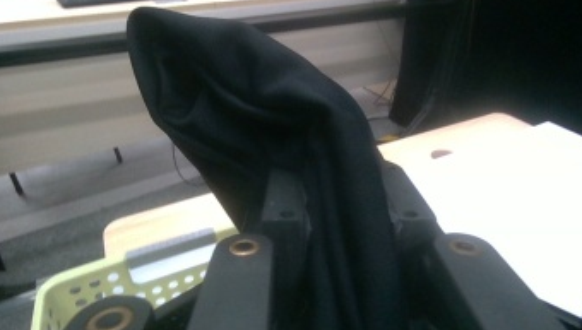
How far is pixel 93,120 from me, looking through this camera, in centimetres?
129.5 cm
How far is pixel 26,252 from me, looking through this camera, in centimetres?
124.1 cm
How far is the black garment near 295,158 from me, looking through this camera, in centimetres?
9.7 cm
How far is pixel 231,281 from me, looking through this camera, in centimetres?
6.2 cm
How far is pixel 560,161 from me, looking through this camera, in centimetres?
58.8 cm
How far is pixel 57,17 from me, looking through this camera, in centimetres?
110.1 cm
